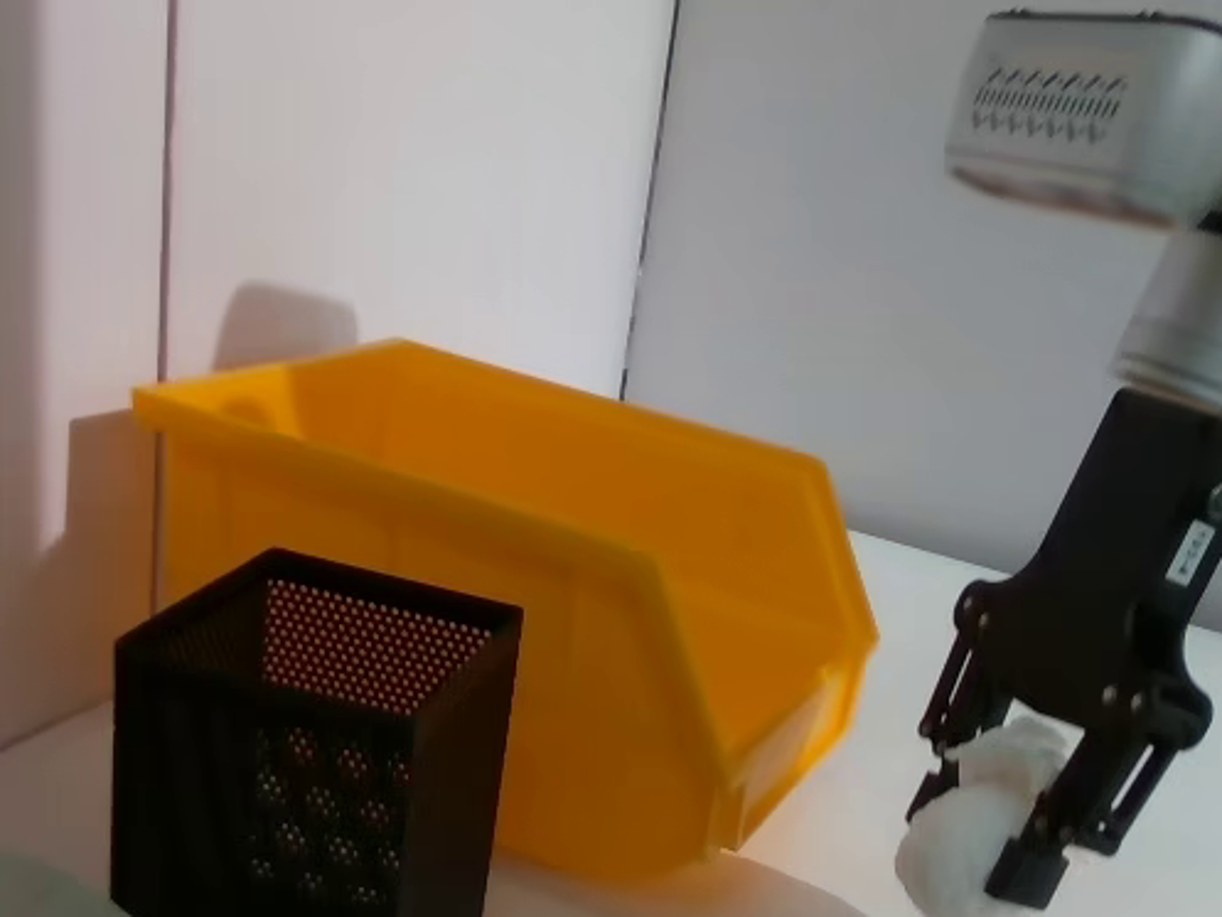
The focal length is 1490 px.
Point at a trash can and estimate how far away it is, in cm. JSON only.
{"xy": [313, 706], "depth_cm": 33.4}
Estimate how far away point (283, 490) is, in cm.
46.3
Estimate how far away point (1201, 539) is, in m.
0.390
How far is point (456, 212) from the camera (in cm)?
66.1
